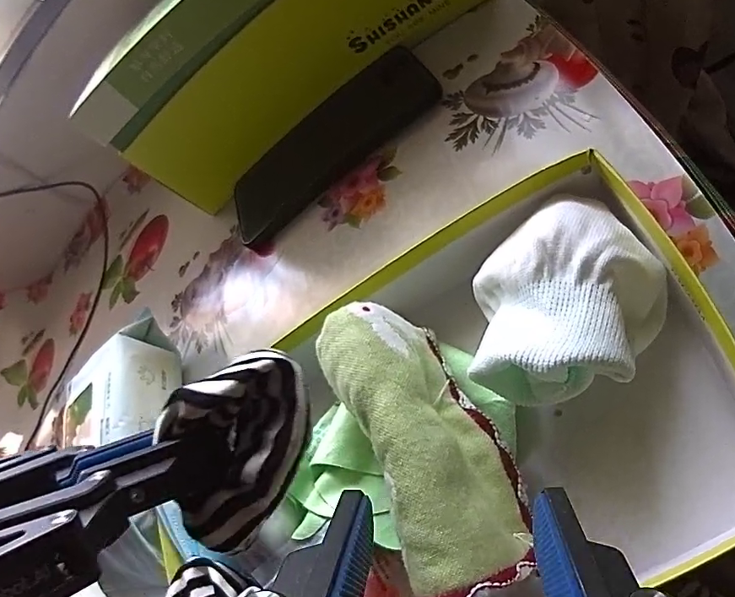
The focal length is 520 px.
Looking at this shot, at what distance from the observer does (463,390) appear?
19.8cm

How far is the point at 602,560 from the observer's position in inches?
3.19

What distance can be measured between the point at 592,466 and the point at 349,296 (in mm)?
126

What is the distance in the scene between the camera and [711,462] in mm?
145

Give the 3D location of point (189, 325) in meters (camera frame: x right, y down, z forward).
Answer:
(-0.131, 0.017, 0.365)

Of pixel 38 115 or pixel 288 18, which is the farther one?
pixel 38 115

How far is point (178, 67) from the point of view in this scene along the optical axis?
303 mm

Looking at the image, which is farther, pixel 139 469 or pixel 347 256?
pixel 347 256

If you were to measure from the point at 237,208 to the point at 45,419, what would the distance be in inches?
14.10

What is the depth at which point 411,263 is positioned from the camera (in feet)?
0.732

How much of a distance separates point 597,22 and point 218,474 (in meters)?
0.373

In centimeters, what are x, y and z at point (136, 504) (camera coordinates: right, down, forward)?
(-7.5, 6.1, 14.4)

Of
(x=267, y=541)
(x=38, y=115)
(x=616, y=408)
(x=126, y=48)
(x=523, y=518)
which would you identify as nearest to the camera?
(x=523, y=518)

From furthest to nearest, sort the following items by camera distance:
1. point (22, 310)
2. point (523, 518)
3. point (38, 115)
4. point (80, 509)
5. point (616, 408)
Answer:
point (22, 310), point (38, 115), point (616, 408), point (523, 518), point (80, 509)

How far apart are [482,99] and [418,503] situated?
23.0 centimetres

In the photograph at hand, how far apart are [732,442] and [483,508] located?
0.306 feet

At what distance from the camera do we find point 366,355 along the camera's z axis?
0.577 ft

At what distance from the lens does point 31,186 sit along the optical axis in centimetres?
52.1

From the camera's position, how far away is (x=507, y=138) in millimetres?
260

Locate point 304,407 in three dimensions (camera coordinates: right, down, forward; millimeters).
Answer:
(-21, 35, 167)

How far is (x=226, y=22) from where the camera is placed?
0.954ft

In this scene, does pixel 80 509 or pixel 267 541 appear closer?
pixel 80 509

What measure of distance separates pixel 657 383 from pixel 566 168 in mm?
92
